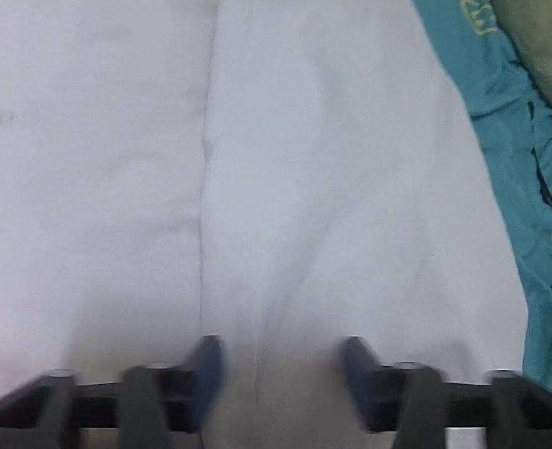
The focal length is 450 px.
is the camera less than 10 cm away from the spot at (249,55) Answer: No
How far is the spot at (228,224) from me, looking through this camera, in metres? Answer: 0.179 m
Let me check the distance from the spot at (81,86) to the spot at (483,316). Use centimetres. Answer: 21.7 cm
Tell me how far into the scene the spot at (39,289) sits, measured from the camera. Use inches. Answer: 6.0 in
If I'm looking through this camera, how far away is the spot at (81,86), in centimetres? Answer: 18.4 cm
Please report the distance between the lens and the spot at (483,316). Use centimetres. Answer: 19.6 cm
